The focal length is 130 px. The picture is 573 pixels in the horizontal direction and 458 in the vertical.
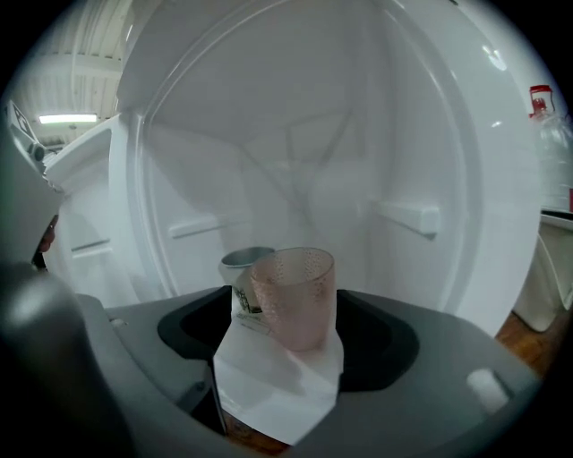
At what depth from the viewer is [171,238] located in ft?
0.45

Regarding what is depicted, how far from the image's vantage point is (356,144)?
0.501 ft

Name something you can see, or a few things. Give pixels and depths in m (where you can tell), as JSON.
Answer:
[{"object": "shelf ledge", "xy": [407, 216]}, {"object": "pink see-through cup", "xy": [295, 296]}, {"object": "small metal cup", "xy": [240, 267], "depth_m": 0.153}]

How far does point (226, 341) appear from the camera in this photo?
137 mm

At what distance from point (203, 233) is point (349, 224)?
0.21 m

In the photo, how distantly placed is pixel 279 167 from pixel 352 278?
0.21 m

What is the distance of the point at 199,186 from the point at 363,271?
0.28 meters

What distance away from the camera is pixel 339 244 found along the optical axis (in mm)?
196

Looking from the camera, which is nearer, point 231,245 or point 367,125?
point 367,125

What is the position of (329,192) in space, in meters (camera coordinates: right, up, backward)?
(0.063, 0.047, -0.186)

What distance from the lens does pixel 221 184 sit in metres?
0.20

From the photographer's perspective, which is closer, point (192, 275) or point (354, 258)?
point (192, 275)

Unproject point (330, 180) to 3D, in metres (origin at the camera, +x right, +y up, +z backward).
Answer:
(0.063, 0.065, -0.181)

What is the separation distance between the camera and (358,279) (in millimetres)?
191

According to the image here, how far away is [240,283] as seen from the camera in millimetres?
158

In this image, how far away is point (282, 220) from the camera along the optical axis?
0.23 meters

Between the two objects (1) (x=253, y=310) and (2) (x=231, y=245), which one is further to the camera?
(2) (x=231, y=245)

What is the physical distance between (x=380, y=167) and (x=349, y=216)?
0.08 metres
